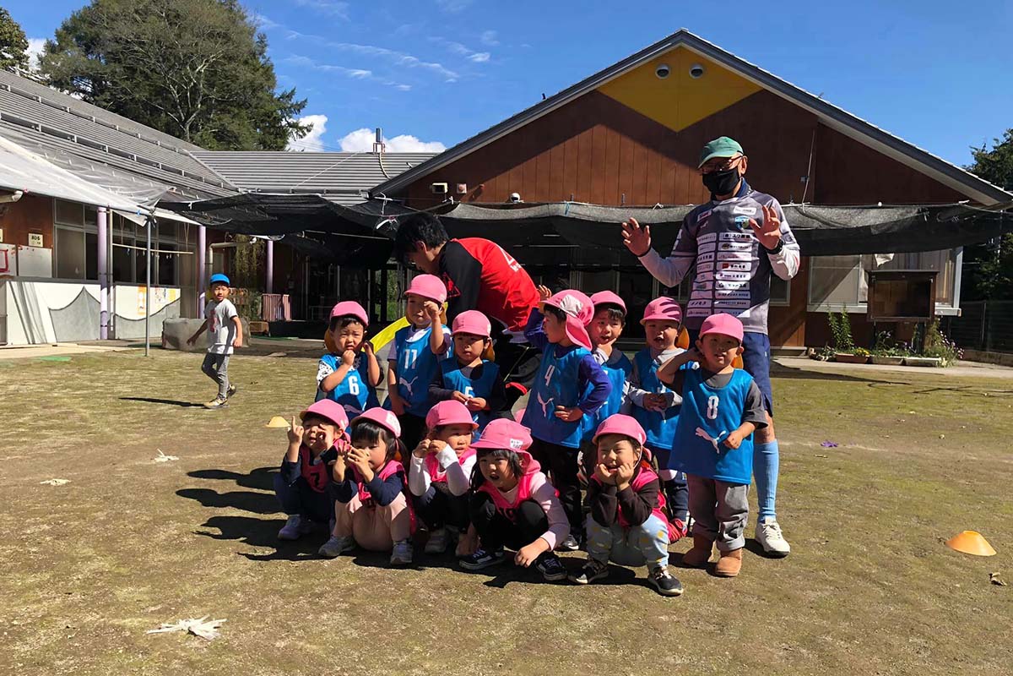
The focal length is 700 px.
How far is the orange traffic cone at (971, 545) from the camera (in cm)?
353.7
